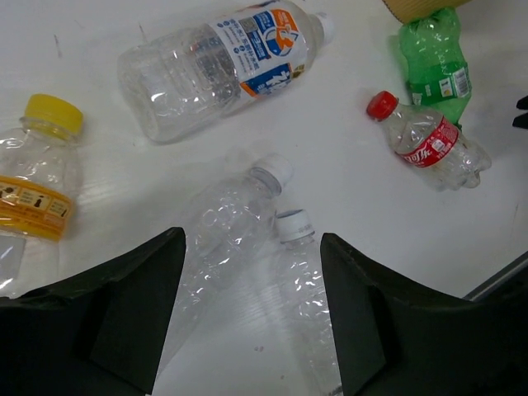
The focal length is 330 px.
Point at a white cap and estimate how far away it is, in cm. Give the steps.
Pixel: (294, 224)
Edges: (277, 229), (309, 220)
Span in pixels = √((309 − 277)² + (229 − 220)²) = 33 px
Real span ≈ 2.9 cm
Distance from the camera = focal length × real span / span in pixels = 330 × 2.9 / 33 = 29.0 cm
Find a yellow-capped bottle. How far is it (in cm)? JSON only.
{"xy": [39, 161], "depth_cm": 22.9}
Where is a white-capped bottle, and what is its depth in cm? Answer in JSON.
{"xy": [190, 77], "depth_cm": 22.0}
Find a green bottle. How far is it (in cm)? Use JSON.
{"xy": [439, 74], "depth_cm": 36.7}
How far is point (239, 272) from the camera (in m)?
0.294
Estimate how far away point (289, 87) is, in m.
0.327
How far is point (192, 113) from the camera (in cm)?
22.6
